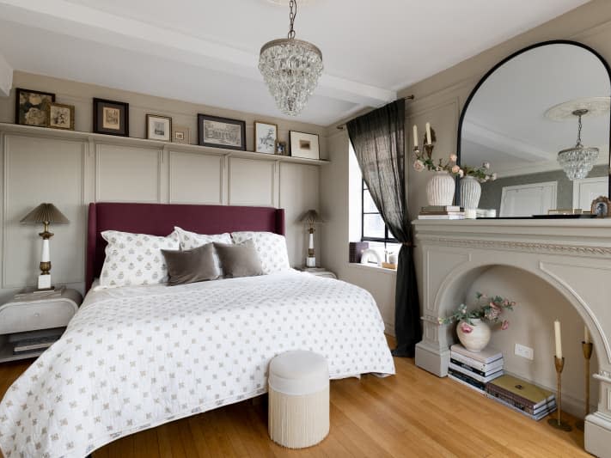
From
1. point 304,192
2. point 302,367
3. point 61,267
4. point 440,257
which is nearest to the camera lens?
point 302,367

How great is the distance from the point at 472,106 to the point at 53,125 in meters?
3.82

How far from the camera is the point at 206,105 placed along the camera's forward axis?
3894 millimetres

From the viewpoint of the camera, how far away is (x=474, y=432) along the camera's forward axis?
1915 mm

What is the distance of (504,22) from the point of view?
226 centimetres

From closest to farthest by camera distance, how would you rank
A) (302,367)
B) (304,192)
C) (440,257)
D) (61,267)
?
(302,367) → (440,257) → (61,267) → (304,192)

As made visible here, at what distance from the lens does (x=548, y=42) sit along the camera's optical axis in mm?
2168

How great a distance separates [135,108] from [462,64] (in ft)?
10.7

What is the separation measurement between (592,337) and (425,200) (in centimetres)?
165

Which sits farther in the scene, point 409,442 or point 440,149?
point 440,149

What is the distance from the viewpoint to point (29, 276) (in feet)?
10.4

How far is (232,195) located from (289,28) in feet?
6.96

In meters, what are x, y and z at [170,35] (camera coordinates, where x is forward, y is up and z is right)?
(2.43, 1.43, -0.99)

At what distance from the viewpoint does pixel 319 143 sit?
14.9ft

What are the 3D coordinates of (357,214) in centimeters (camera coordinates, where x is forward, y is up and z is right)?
(422, 19, 69)

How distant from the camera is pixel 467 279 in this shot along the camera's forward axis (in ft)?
8.76

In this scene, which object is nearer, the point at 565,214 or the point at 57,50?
the point at 565,214

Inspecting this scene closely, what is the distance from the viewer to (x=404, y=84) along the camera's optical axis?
10.6ft

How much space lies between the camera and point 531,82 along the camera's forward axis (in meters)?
2.29

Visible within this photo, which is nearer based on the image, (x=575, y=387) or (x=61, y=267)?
(x=575, y=387)

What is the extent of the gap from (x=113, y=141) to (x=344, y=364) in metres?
3.10

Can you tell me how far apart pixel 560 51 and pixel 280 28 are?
193 cm

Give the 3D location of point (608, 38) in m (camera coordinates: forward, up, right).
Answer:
(1.93, 1.16, 1.85)
